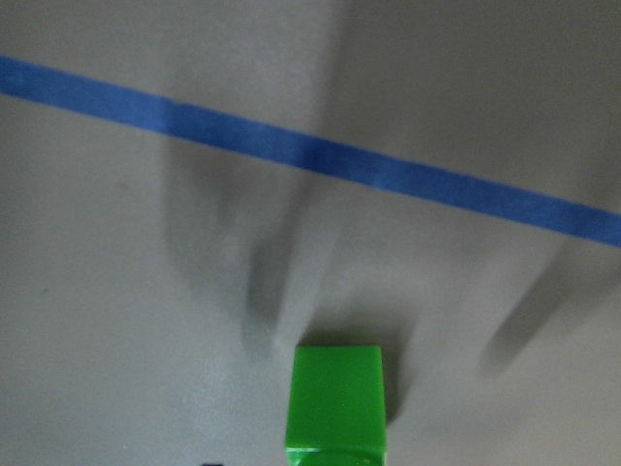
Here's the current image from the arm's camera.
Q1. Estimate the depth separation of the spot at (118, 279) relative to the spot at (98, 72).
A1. 4.3 cm.

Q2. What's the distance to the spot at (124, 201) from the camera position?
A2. 12.9 cm.

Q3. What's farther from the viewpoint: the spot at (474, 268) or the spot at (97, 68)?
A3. The spot at (474, 268).

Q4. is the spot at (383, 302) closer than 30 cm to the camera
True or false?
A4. True.

